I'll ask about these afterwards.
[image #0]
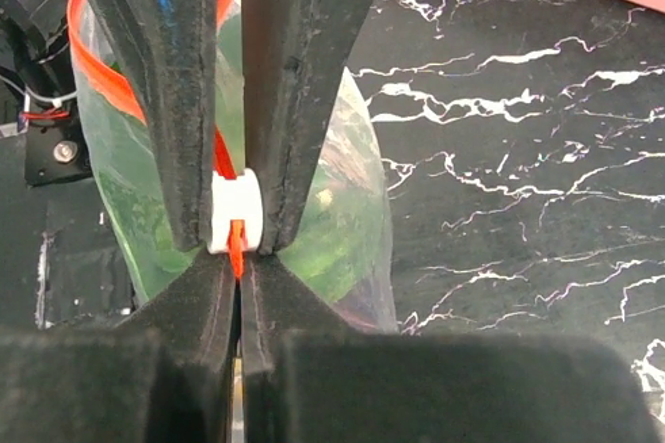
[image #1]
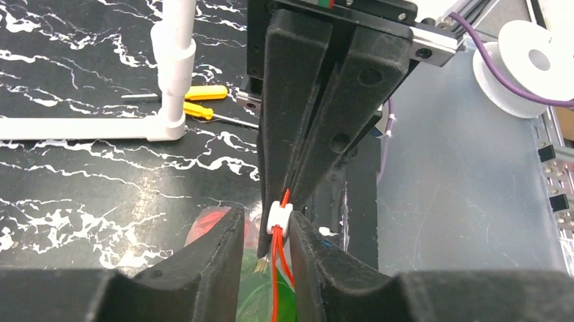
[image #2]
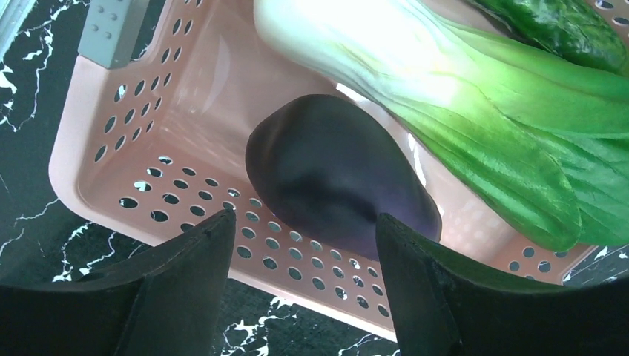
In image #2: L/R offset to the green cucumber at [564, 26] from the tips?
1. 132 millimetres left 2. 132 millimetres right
2.

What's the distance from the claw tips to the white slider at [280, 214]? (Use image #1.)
7 millimetres

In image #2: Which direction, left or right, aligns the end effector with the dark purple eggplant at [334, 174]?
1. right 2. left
1.

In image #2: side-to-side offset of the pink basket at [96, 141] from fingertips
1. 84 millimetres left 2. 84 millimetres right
1.

